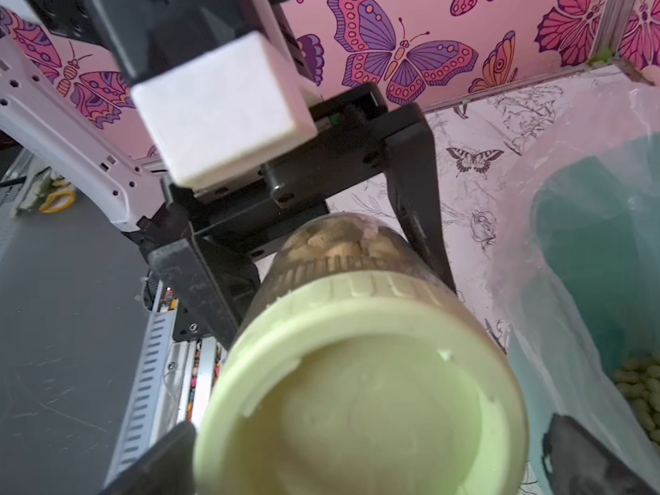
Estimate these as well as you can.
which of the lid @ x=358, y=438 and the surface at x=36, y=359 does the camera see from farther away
The surface at x=36, y=359.
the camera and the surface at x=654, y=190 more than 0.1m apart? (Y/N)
Y.
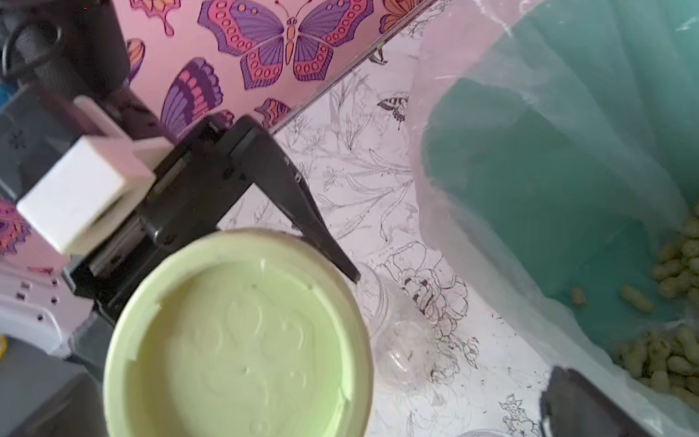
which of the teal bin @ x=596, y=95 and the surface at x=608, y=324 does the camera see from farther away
The surface at x=608, y=324.
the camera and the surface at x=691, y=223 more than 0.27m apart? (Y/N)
Y.
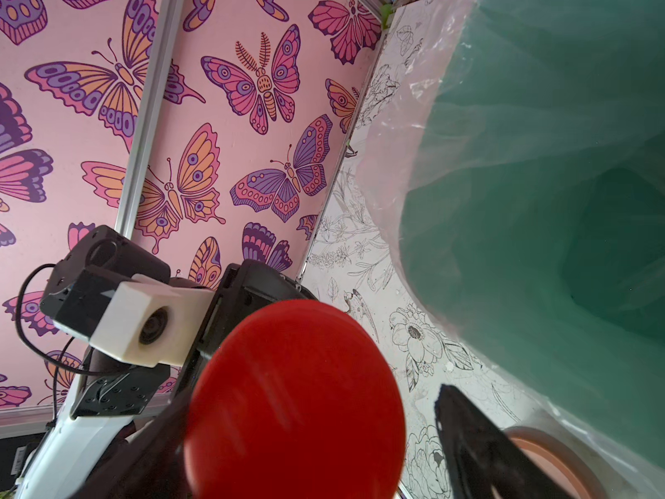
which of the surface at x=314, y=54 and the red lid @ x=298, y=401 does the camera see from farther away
The surface at x=314, y=54.
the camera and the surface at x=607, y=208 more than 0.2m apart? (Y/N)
Y.
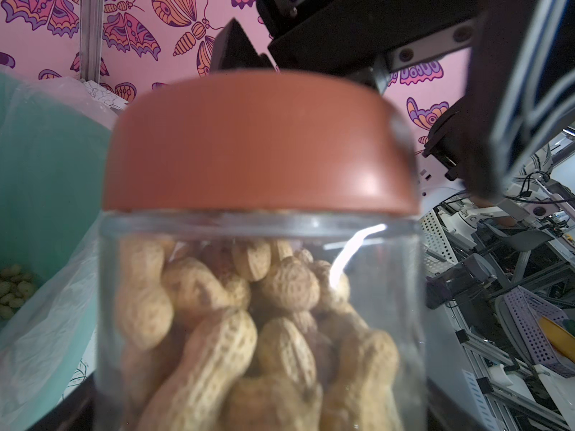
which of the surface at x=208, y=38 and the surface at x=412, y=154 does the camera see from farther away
The surface at x=208, y=38.
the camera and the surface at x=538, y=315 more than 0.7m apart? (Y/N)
Y.
